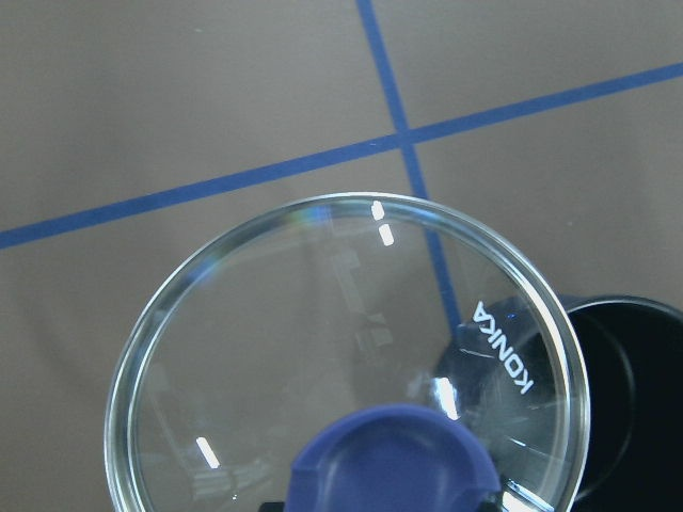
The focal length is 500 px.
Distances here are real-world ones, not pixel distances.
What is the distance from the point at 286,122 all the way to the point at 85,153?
0.417 feet

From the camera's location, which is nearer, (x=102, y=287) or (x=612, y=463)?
(x=102, y=287)

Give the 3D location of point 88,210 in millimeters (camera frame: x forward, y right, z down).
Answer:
(310, -159, -30)

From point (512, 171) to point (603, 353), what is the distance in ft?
0.475

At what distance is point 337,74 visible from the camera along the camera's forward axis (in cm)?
33.2

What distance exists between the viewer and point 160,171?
31.6 centimetres

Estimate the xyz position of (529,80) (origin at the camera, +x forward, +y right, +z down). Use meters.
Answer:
(0.352, 0.134, -0.127)

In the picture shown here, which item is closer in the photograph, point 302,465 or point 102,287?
point 302,465

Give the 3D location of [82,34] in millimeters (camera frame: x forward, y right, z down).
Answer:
(307, -161, -139)

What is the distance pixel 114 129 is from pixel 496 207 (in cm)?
26.0

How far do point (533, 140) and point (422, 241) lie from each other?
112 mm

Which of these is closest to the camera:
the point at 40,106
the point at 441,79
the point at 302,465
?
the point at 302,465

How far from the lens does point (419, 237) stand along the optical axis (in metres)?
0.334

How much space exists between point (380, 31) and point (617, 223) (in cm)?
22.1

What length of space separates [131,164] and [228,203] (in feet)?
0.211

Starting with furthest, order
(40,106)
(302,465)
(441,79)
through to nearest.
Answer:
(441,79), (40,106), (302,465)

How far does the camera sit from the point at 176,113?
31.7 centimetres

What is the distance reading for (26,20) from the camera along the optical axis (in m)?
0.302

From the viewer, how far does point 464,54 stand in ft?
1.131

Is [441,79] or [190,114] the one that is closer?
[190,114]

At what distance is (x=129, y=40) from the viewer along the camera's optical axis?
31.1 centimetres

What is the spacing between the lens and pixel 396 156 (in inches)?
13.34

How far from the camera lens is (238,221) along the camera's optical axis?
1.063ft
